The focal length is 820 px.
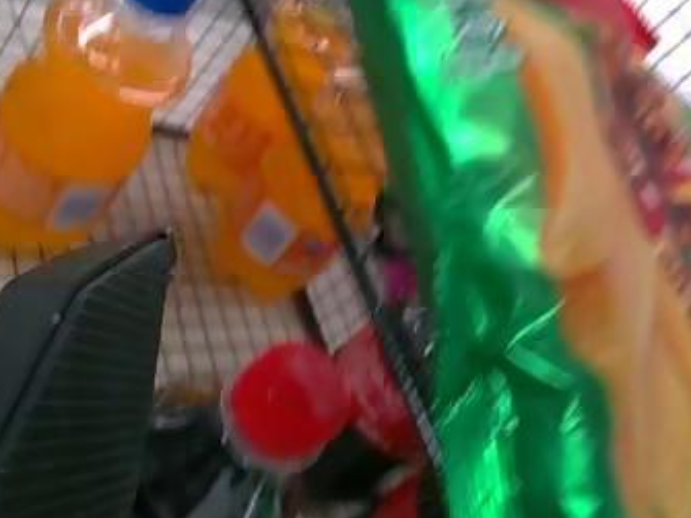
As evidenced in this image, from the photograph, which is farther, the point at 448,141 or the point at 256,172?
the point at 256,172

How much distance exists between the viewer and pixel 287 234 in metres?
0.402

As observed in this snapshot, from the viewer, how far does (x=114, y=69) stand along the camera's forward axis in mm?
303

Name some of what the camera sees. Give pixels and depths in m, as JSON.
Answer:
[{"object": "shiny green crisp bag", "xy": [590, 333], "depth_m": 0.132}]

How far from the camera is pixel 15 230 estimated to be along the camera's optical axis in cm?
35.4

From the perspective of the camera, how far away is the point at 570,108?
15.4 cm

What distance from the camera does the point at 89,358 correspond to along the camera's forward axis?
76 mm

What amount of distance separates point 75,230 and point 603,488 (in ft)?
0.986

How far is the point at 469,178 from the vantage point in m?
0.131

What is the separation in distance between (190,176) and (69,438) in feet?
1.312

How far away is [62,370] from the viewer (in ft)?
0.231

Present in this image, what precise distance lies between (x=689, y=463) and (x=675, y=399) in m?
0.011

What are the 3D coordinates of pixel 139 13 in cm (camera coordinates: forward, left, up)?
(29.3, 7.5, 9.0)

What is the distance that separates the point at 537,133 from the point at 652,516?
66 mm

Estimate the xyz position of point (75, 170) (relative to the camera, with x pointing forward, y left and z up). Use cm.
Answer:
(33.1, 10.9, 3.6)

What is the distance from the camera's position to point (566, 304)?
13.1cm

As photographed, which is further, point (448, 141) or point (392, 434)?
point (392, 434)

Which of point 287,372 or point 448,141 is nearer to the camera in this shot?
point 448,141
